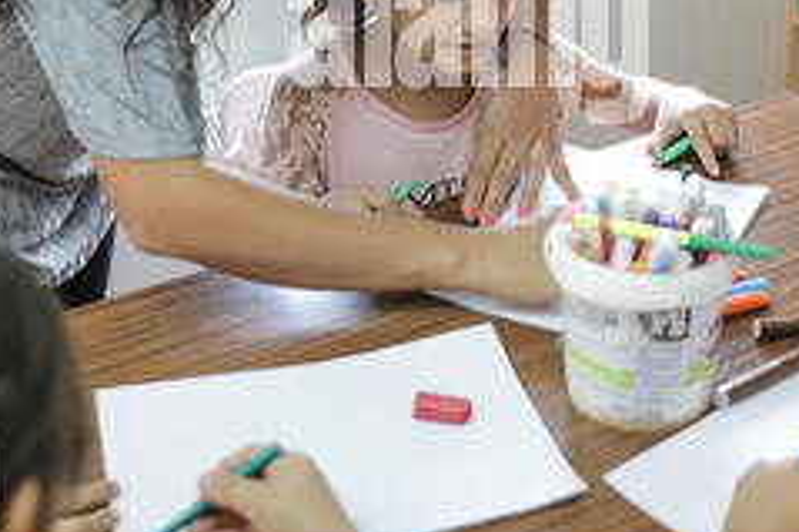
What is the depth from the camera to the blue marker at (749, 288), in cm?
126.0
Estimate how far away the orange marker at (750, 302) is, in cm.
124.7
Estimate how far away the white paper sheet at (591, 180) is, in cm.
147.9
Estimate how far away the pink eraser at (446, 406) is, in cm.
110.2
